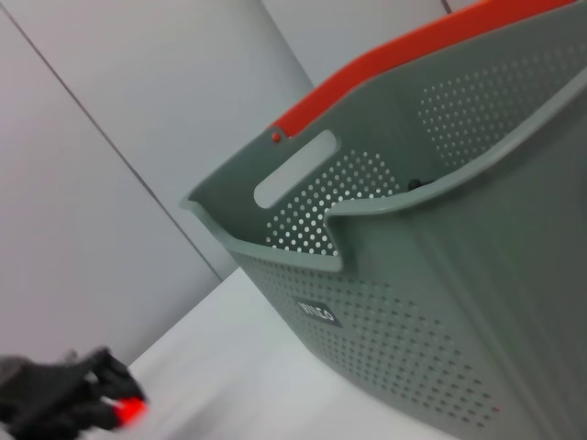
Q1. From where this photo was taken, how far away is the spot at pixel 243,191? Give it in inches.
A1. 21.0 inches

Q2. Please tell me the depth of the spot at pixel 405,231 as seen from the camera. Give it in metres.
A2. 0.227 metres

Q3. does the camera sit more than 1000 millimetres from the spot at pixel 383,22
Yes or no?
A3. No

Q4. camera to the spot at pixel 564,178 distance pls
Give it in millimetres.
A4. 225 millimetres

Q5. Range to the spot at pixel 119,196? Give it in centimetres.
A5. 82.5 centimetres

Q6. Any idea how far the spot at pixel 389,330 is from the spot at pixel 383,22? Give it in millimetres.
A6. 472 millimetres

